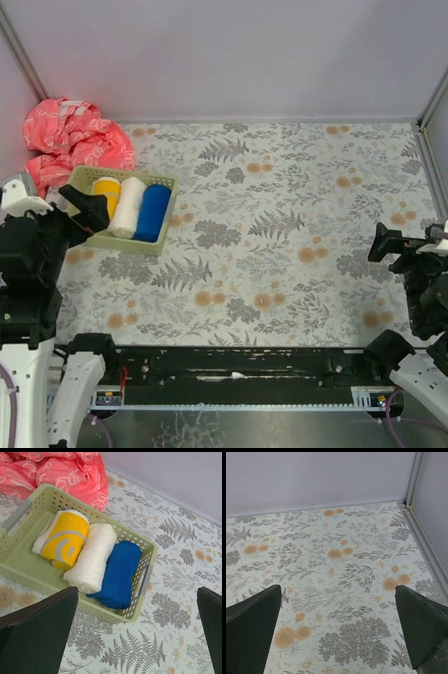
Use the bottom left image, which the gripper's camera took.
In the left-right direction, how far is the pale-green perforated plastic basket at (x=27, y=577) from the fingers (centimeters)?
left 19.3 cm
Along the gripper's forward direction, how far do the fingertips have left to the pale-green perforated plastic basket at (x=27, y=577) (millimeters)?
121 mm
